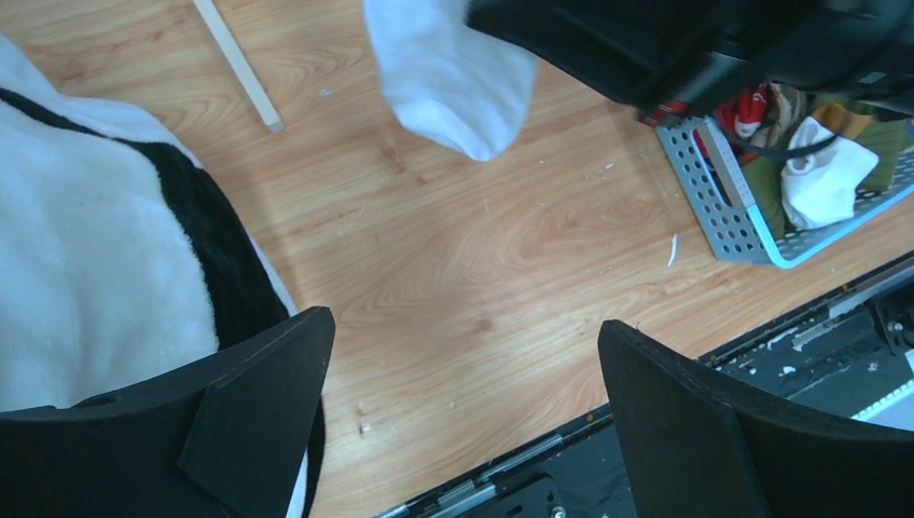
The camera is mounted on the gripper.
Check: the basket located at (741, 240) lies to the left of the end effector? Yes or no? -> No.
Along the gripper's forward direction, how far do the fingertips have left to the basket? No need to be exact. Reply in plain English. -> The approach-axis offset between the TCP and the basket is 21cm.
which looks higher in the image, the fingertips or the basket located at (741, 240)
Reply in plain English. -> In the image, the basket located at (741, 240) appears higher than the fingertips.
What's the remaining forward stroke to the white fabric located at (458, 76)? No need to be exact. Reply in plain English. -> Depth-wise, along the approach, the white fabric located at (458, 76) lies in front of the fingers by 12cm.
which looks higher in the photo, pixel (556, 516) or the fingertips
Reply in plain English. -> In the photo, the fingertips appear higher than pixel (556, 516).
